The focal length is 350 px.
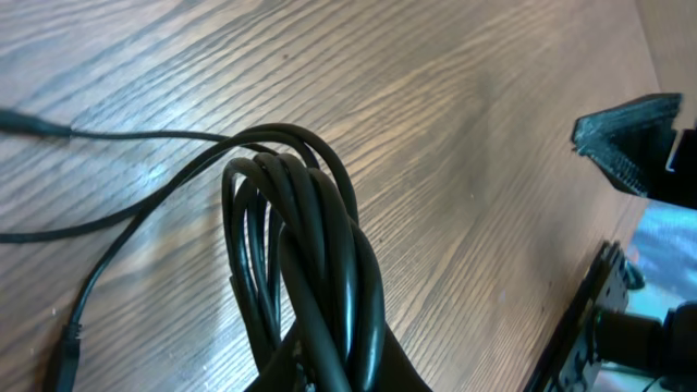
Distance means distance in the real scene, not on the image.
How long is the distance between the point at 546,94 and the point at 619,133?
0.945ft

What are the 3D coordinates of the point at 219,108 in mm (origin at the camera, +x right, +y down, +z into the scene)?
(-87, -59, 235)

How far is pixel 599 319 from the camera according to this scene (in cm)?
42.4

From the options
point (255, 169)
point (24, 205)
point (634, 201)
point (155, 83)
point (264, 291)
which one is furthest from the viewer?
point (634, 201)

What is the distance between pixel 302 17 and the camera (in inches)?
10.74

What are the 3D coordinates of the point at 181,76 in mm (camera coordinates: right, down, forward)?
(-107, -76, 223)

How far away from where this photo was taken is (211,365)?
0.223 metres

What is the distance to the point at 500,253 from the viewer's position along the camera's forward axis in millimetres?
391

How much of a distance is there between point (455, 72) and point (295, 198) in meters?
0.334

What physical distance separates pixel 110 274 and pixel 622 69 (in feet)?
2.557

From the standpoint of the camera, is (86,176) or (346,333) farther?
(86,176)

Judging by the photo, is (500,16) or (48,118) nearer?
(48,118)

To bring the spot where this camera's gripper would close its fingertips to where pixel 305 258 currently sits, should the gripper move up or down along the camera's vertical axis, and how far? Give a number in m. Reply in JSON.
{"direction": "up", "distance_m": 0.020}

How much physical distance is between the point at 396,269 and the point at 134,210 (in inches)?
8.05

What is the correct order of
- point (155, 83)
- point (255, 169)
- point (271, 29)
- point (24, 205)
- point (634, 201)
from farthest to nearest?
point (634, 201) → point (271, 29) → point (155, 83) → point (24, 205) → point (255, 169)

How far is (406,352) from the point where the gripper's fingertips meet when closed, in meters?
0.244

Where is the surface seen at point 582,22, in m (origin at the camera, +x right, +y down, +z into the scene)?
(0.355, -0.267, 0.535)

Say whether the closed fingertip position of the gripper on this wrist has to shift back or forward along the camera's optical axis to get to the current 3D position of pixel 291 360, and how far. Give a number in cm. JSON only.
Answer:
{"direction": "back", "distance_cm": 3.2}

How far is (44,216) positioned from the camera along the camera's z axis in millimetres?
183

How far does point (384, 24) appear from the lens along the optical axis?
1.045ft

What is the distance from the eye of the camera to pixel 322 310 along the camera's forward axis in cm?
7.4

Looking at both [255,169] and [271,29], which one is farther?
[271,29]

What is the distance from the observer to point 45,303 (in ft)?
0.594

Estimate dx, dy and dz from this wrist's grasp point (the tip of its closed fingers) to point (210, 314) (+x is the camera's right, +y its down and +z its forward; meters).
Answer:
(-0.088, 0.041, 0.129)

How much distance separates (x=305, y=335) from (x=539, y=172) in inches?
17.84

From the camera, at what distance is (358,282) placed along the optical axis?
0.253 feet
